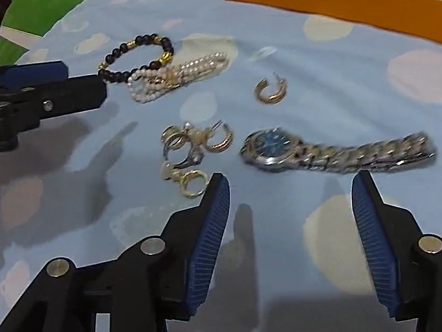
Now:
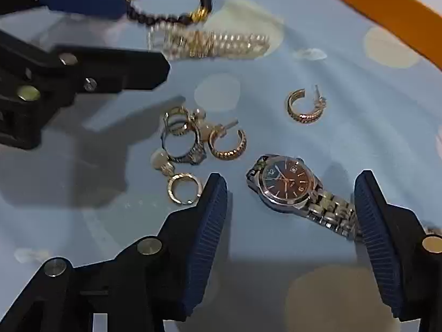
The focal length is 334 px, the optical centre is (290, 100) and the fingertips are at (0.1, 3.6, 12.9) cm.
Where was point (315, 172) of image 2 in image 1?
[294, 132]
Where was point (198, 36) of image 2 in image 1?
[169, 72]
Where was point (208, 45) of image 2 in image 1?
[180, 75]
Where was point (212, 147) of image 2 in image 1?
[206, 146]
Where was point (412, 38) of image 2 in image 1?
[344, 13]
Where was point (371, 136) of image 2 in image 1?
[331, 92]
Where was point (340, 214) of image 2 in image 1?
[326, 156]
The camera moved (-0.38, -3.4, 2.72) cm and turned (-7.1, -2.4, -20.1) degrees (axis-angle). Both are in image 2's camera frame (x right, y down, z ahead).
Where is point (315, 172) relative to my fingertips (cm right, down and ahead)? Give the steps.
Match in image 1: (294, 132)
Lens distortion: small
Without the rotation = (294, 132) rotated by (7.1, 2.4, 20.1) degrees = (304, 93)
Parallax in y = 93 - 172 = -79 px
Pixels from centre = 93 - 100 = -7 px
Depth = (focal length · move down - pixels from centre · move ahead) / parallax = (334 · (-3.4) - (-7) · 2.72) / (-79) = (-1135.6 - (-19.04)) / (-79) = -1116.56 / (-79) = 14.1 cm
Right of the camera = (x - centre x) · depth / focal length = (315 - 290) · 14.1 / 334 = 1.1 cm
Down from the camera = (y - centre y) · depth / focal length = (172 - 100) · 14.1 / 334 = 3.0 cm
Offset = (right, down, depth) - fingertips = (1.1, 3.0, 14.1) - (0.1, 3.6, 12.9) = (1.0, -0.6, 1.2) cm
Between the fingers? maybe
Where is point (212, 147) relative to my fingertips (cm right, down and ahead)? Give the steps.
Match in image 1: (206, 146)
Lens distortion: small
Without the rotation = (206, 146) rotated by (7.1, 2.4, 20.1) degrees = (217, 76)
Parallax in y = 76 - 147 = -71 px
Pixels from centre = 76 - 100 = -24 px
Depth = (focal length · move down - pixels from centre · move ahead) / parallax = (334 · (-3.4) - (-24) · 2.72) / (-71) = (-1135.6 - (-65.28)) / (-71) = -1070.32 / (-71) = 15.1 cm
Right of the camera = (x - centre x) · depth / focal length = (212 - 290) · 15.1 / 334 = -3.5 cm
Down from the camera = (y - centre y) · depth / focal length = (147 - 100) · 15.1 / 334 = 2.1 cm
Offset = (right, down, depth) - fingertips = (-3.5, 2.1, 15.1) - (0.1, 3.6, 12.9) = (-3.6, -1.5, 2.2) cm
Between the fingers? no
